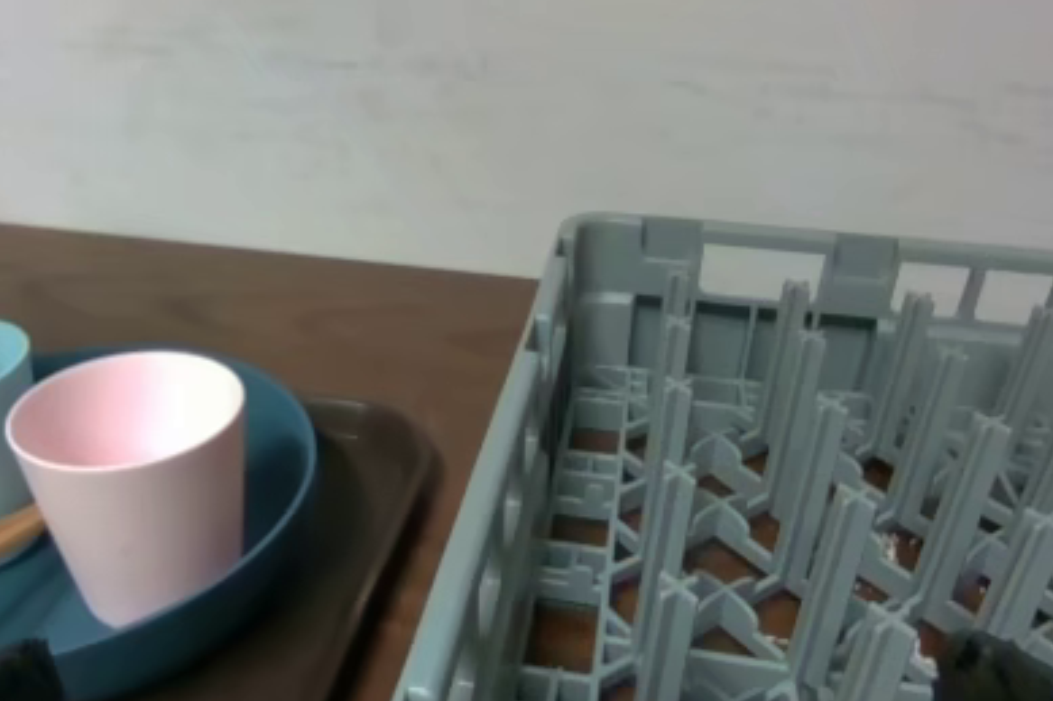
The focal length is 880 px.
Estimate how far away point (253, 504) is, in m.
0.360
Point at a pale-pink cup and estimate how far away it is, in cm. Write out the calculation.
Location: (128, 426)
Opposite edges: (100, 359), (207, 587)
Apparent size = √((207 - 100)² + (587 - 359)²) = 252 px
Actual size ≈ 9.1 cm
Distance = focal length × actual size / apparent size = 880 × 9.1 / 252 = 31.8 cm
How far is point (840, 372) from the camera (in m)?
0.460
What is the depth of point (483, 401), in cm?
47.9
